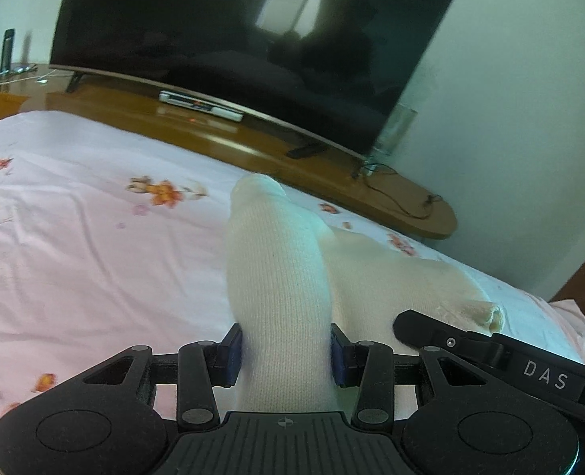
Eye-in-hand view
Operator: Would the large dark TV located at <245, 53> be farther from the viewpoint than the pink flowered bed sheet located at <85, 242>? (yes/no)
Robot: yes
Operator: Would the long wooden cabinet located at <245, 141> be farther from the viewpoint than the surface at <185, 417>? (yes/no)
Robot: yes
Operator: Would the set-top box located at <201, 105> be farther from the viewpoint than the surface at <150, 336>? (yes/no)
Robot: yes
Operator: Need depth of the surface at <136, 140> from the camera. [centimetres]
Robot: 40.1 cm
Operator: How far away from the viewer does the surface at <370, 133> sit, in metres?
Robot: 0.848 m
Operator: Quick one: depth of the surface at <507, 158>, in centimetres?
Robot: 106.6 cm
